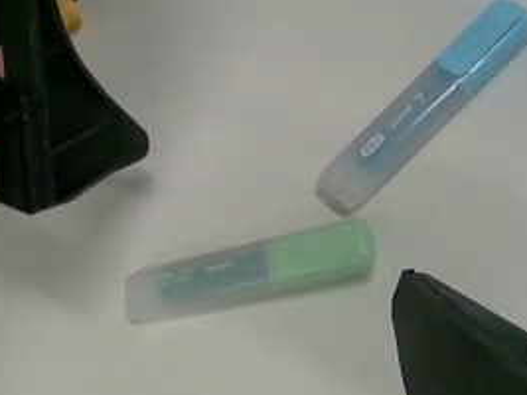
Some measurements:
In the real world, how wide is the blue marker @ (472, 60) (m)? 0.02 metres.
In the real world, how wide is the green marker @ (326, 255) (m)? 0.02 metres.
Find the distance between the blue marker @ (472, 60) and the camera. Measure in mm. 333 millimetres.
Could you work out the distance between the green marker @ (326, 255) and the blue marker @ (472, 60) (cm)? 10 centimetres.
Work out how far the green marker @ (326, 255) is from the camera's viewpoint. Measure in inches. 13 inches.
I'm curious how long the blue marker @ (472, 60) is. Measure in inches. 5 inches.
